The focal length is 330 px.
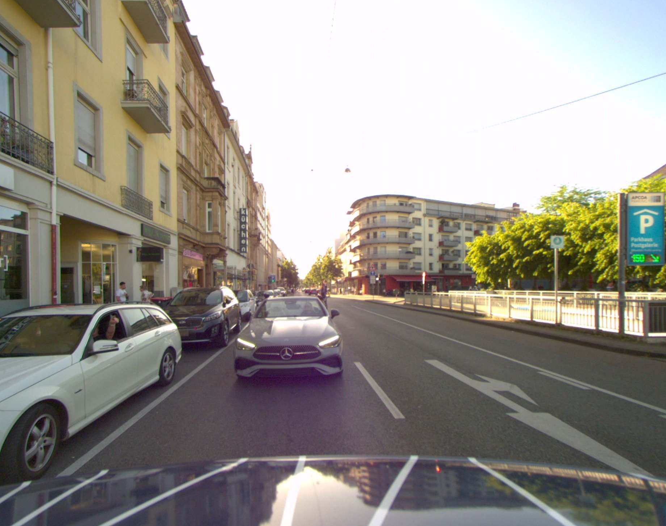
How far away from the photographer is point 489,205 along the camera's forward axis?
3188 inches

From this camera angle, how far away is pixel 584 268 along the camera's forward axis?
25.2 metres

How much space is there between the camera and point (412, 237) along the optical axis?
209 feet

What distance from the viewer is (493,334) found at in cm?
1208

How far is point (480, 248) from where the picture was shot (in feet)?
109

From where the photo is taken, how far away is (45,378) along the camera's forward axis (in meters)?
2.82

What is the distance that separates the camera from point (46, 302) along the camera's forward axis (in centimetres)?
802

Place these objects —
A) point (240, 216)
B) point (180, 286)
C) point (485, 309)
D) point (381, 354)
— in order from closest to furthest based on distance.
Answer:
point (381, 354) → point (485, 309) → point (180, 286) → point (240, 216)

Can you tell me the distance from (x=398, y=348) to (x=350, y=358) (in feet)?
5.95

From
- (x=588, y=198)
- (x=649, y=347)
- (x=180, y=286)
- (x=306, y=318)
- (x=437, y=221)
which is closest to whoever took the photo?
(x=306, y=318)

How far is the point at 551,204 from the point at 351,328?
4019 centimetres

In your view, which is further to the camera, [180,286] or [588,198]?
[588,198]

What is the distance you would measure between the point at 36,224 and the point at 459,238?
71.2m

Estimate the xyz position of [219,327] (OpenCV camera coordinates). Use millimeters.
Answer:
(-2985, 1675, 8225)

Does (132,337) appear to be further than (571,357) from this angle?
No

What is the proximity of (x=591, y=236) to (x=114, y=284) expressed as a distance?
28.9 meters

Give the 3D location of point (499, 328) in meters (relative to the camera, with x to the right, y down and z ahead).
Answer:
(6.38, 2.58, 13.25)

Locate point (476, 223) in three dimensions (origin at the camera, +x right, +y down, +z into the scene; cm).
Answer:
(2949, -791, 7285)

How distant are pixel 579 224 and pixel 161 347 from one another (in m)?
29.2

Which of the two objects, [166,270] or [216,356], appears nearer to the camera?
[216,356]

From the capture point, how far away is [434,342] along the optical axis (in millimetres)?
9967

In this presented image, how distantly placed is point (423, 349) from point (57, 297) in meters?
10.0

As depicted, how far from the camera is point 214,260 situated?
24.1m
